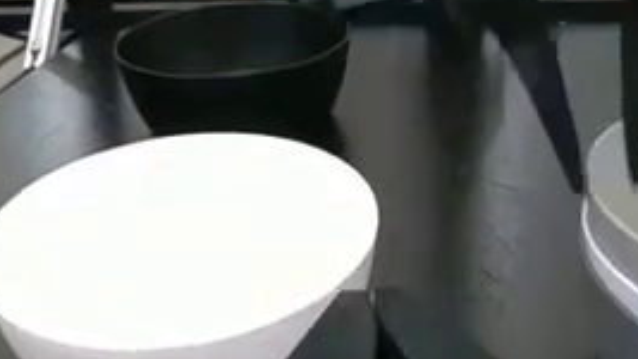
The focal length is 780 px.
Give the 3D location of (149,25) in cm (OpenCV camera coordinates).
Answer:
(-12.3, -11.1, 55.6)

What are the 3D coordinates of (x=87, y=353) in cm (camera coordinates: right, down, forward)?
(-7.5, 5.6, 24.7)

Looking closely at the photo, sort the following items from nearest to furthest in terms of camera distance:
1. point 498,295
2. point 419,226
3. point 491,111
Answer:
point 498,295, point 419,226, point 491,111

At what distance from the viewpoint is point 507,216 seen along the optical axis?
16.05 inches

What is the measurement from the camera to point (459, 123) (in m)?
0.513

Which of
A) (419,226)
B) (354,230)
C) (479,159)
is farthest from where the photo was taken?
(479,159)

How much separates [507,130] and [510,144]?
20 mm

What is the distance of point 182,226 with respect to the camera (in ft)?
1.237

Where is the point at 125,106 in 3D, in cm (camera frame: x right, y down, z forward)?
(-14.5, -5.5, 57.7)

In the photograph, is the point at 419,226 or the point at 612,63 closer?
the point at 419,226

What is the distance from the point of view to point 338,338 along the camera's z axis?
8.6 centimetres

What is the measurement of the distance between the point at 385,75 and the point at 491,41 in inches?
4.28

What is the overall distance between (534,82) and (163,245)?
0.634 ft

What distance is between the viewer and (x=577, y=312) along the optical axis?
1.102ft

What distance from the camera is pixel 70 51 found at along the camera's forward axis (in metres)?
0.705

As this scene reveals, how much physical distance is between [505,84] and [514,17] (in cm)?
31.2

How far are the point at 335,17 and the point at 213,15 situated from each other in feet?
0.338

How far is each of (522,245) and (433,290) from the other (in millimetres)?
59

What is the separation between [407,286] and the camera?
0.361 meters

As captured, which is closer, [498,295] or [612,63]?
[498,295]

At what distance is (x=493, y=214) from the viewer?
411mm

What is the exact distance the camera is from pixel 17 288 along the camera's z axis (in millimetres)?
304

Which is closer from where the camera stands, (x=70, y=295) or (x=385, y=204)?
(x=70, y=295)
